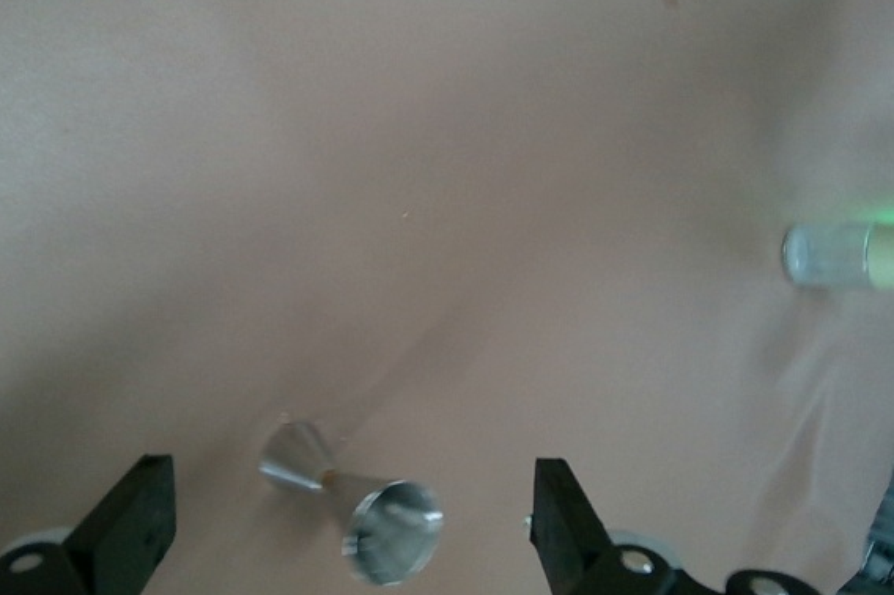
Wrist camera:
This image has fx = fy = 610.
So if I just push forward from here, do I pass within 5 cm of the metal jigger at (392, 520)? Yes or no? no
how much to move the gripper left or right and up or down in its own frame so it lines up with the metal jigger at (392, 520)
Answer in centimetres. 0.9 to the right and 8.9 down
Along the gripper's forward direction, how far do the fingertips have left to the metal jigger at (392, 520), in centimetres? 12.7
